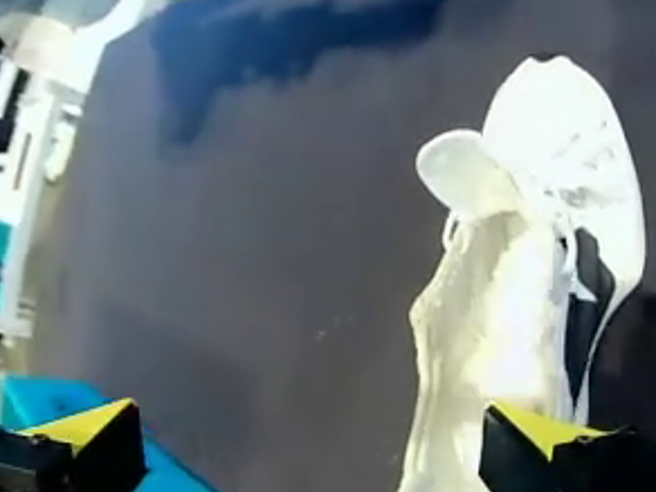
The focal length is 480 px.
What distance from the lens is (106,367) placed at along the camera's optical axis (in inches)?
23.49

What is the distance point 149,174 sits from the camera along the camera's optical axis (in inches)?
24.25

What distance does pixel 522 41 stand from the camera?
0.319 m

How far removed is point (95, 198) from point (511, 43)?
666 millimetres

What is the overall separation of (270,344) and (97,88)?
721mm

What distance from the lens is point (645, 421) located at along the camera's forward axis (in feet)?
0.730

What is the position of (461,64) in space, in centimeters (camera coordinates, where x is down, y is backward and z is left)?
(-14.4, -34.9, -10.8)

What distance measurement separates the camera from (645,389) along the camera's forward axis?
0.227 m

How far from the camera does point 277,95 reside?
1.568 ft

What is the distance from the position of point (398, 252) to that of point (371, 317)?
53mm

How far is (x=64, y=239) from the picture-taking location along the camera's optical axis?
0.790 meters

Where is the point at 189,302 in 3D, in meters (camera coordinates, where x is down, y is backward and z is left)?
(0.062, -0.501, 0.150)

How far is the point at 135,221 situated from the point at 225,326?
0.253m

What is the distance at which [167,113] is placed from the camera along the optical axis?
62.1 centimetres

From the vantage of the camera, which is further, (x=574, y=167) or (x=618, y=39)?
(x=618, y=39)

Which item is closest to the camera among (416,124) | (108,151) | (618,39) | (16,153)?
(618,39)

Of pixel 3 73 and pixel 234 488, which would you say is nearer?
pixel 234 488

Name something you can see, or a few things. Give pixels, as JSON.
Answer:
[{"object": "shoe", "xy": [533, 288]}]
